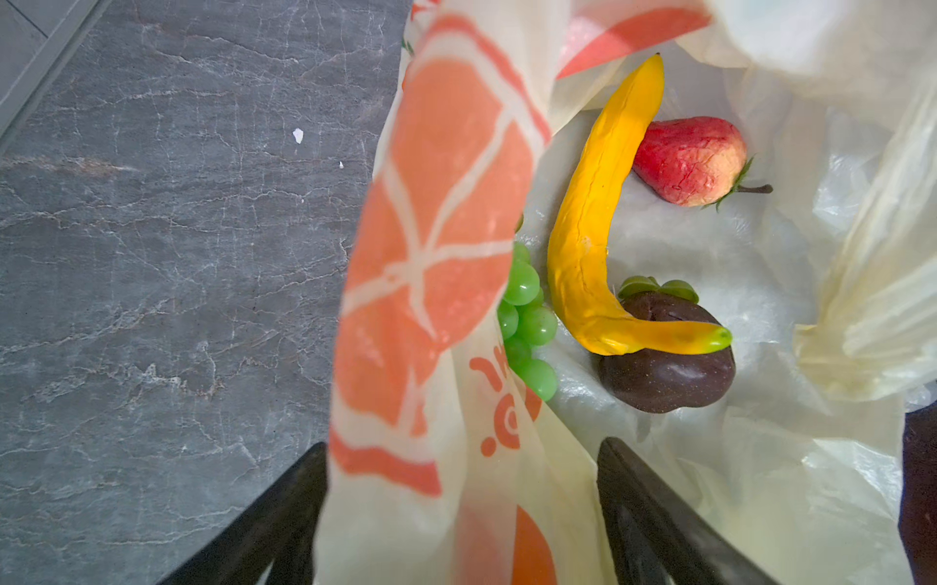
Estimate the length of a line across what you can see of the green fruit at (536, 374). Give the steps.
Real size ≈ 2.1 cm
Edges: (525, 361), (554, 394)
Apparent size = √((554 − 525)² + (394 − 361)²) = 44 px
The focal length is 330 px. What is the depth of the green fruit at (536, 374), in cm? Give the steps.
Distance from the camera = focal length × real size / apparent size = 330 × 2.1 / 44 = 15.8 cm
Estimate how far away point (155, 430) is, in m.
0.162
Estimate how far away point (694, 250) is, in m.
0.230
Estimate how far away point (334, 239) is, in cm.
19.9
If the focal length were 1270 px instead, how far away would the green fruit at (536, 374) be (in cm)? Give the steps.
Distance from the camera = focal length × real size / apparent size = 1270 × 2.1 / 44 = 60.6 cm
